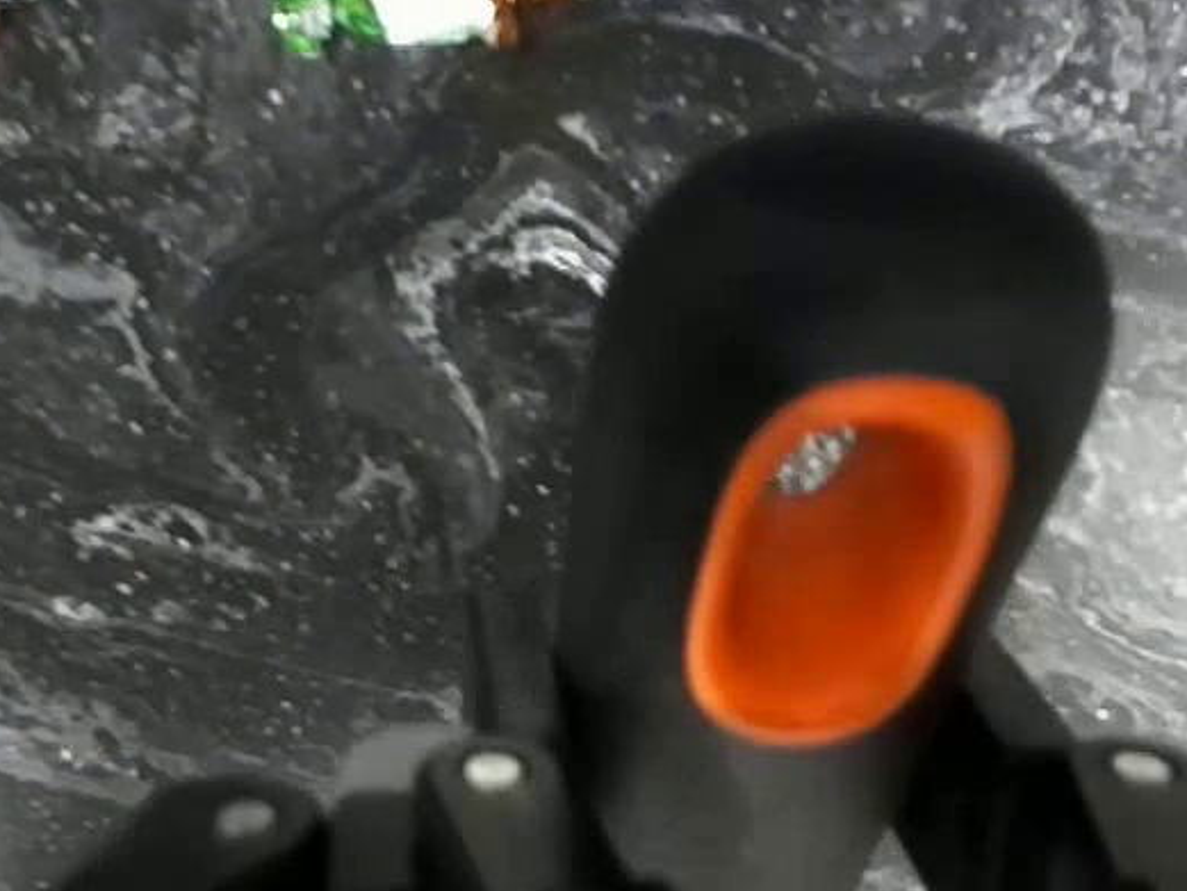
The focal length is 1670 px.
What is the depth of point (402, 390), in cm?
31.9
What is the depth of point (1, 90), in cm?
29.9
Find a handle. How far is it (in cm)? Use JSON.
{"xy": [850, 345], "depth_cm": 11.7}
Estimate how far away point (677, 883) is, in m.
0.154
